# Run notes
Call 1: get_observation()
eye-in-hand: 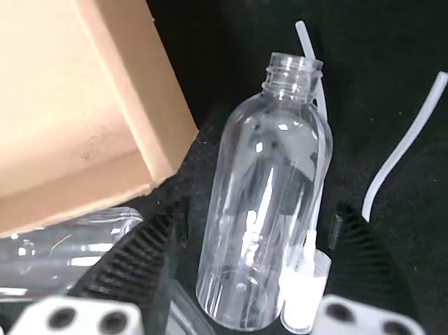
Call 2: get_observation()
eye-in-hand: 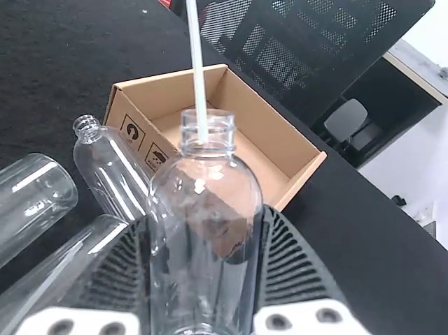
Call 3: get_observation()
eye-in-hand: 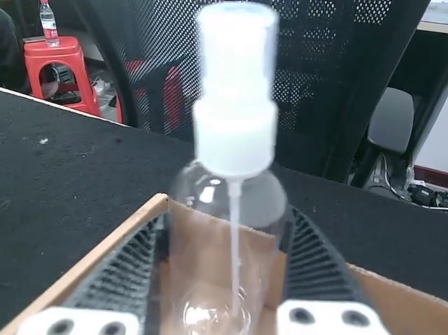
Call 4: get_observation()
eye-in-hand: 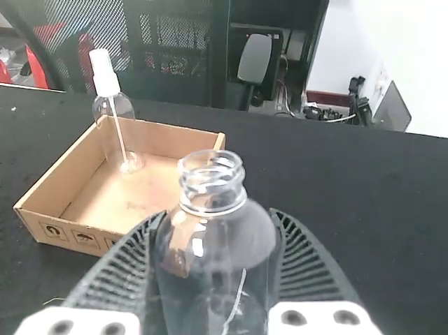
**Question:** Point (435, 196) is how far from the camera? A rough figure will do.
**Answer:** 36 centimeters

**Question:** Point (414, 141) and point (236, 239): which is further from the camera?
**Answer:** Point (414, 141)

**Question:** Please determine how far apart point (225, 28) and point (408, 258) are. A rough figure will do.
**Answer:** 48 centimeters

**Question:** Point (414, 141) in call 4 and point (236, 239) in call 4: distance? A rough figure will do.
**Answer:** 41 centimeters

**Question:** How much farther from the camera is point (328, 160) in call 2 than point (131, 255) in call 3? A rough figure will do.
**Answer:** 33 centimeters

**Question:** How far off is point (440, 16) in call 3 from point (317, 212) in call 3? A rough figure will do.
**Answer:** 111 centimeters

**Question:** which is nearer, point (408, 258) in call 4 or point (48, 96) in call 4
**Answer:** Point (408, 258) in call 4

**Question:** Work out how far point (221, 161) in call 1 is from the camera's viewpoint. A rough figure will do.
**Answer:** 12 centimeters

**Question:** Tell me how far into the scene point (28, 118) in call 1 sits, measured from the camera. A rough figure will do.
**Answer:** 15 centimeters

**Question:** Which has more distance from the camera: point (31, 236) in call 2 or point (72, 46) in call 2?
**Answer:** Point (72, 46) in call 2

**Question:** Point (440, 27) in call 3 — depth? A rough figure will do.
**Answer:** 99 centimeters

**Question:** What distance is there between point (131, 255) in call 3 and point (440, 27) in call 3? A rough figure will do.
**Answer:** 123 centimeters

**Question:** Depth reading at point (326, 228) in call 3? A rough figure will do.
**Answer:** 23 centimeters

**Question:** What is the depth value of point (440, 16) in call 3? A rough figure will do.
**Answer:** 100 centimeters

